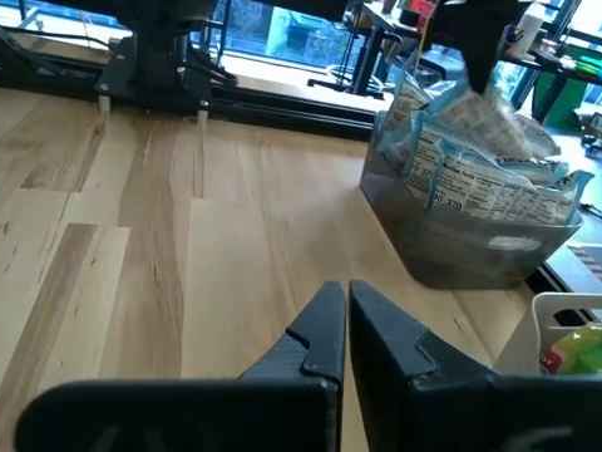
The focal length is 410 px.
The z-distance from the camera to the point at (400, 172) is 14.7 inches.
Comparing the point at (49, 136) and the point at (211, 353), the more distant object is the point at (49, 136).
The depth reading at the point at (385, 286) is 13.4 inches.
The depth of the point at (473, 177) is 12.4 inches.
